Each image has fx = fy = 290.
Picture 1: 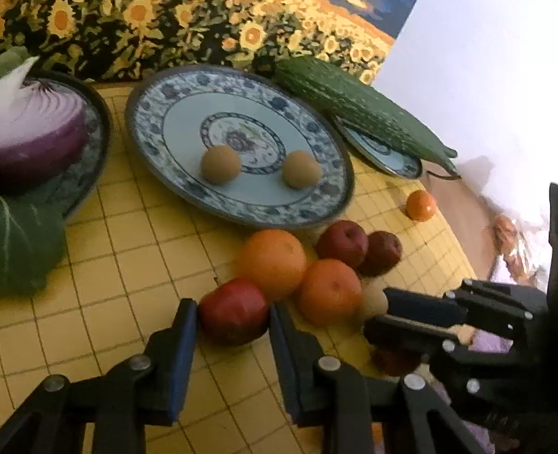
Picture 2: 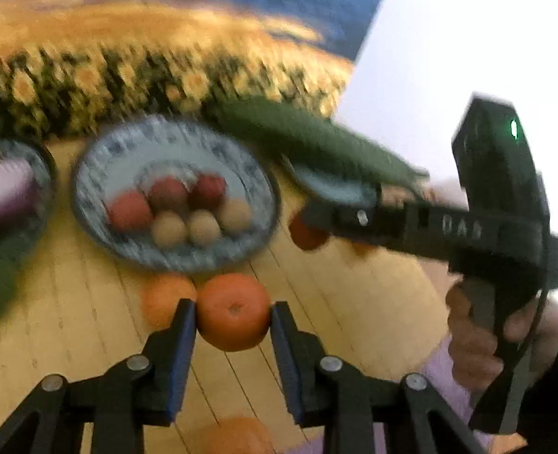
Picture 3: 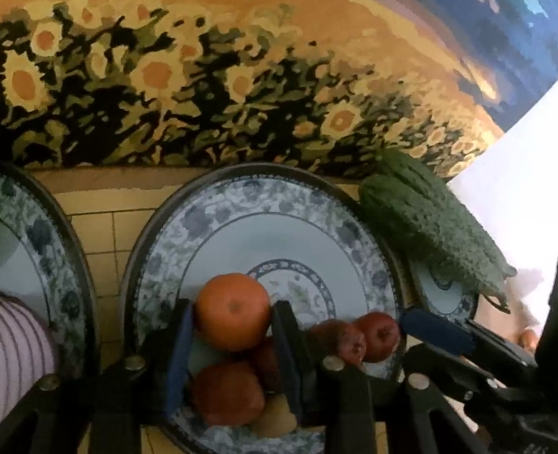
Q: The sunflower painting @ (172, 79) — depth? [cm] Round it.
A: 11
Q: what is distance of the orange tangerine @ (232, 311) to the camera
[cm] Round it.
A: 11
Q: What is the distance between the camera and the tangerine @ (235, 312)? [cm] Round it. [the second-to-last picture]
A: 11
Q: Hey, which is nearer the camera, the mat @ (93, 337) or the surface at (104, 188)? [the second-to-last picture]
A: mat @ (93, 337)
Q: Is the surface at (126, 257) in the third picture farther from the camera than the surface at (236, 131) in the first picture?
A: no
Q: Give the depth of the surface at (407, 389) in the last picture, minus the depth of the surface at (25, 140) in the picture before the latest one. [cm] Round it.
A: -10
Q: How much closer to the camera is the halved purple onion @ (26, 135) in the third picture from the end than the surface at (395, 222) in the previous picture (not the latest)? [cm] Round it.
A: 6
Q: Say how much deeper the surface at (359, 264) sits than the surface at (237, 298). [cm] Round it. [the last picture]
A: 8
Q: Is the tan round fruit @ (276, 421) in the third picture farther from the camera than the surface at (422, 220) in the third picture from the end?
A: no
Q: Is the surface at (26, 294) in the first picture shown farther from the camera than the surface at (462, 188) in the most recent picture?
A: no
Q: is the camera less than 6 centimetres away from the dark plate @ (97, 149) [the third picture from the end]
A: no
